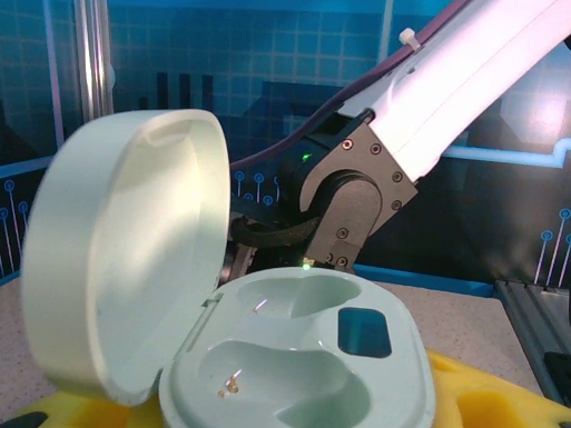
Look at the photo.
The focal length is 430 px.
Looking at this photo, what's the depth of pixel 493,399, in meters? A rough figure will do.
0.07 m
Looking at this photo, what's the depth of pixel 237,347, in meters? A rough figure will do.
0.07 m
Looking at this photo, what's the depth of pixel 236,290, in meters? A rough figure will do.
0.08 m
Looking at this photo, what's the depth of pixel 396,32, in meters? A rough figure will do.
0.66 m
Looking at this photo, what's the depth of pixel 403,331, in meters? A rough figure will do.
0.07 m
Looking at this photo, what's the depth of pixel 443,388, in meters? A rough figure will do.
0.07 m
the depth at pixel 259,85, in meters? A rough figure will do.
0.73 m
